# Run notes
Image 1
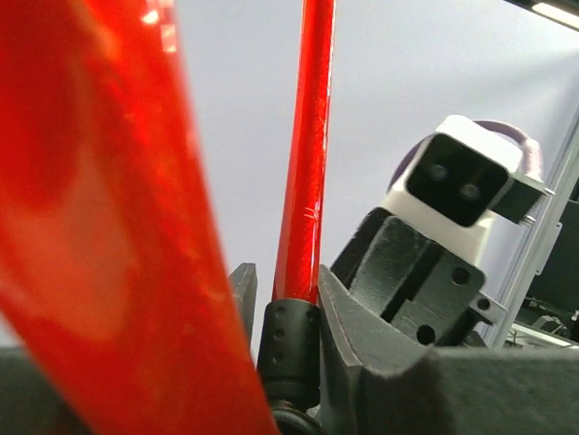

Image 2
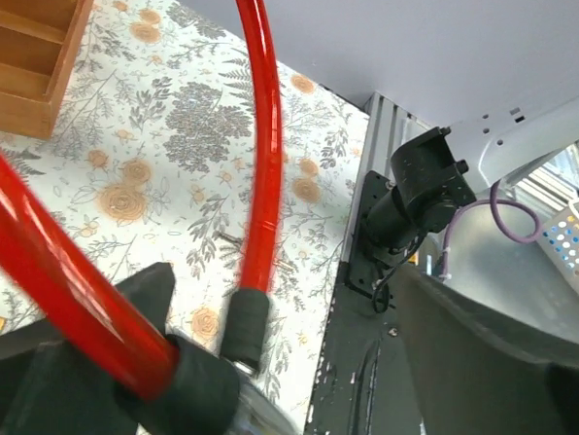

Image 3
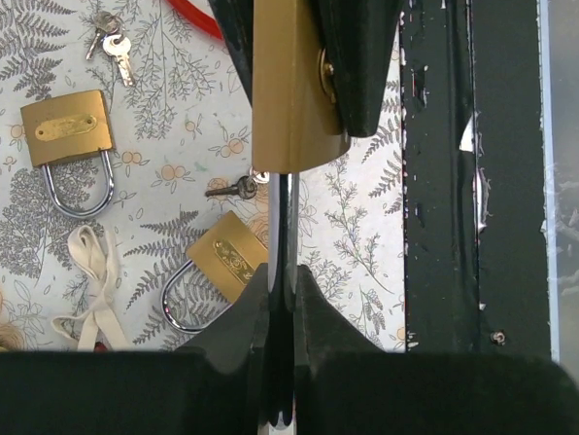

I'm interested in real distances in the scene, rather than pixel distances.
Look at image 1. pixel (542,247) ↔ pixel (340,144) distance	40.3 centimetres
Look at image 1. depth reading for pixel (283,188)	66.9 centimetres
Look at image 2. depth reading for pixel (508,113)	39.7 centimetres
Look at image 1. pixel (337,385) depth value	7.4 centimetres
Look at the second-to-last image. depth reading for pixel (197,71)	56.0 centimetres
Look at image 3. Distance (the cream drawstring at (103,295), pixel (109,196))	7.9 centimetres
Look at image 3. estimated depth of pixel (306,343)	7.9 centimetres
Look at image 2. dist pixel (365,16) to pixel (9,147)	52.8 centimetres
